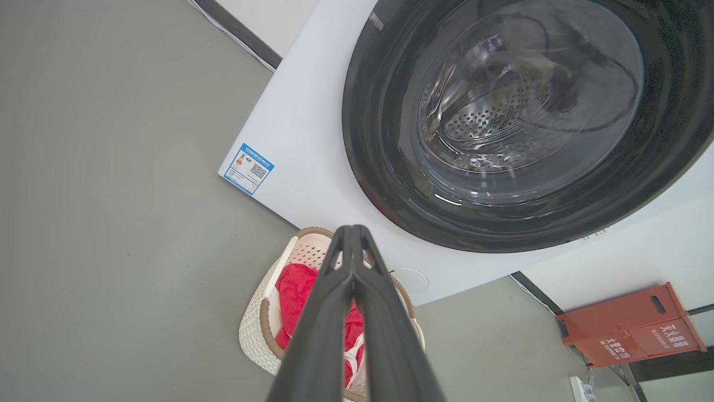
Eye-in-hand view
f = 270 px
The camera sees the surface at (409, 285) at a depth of 69.8 centimeters.
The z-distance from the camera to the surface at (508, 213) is 51.2 centimeters.
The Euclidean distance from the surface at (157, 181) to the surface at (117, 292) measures 22.3 centimeters.
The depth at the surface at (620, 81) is 33.5 centimeters.
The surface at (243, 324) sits 44.7 centimeters from the camera.
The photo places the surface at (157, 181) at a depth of 53.2 centimeters.
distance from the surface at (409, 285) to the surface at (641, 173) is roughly 48.9 centimeters
